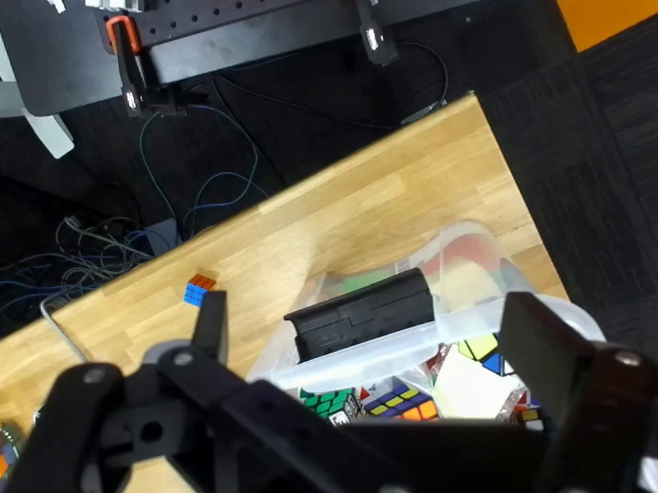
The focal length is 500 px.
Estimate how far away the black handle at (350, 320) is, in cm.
39.5
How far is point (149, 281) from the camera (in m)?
0.696
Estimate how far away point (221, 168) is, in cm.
145.0
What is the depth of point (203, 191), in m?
1.487
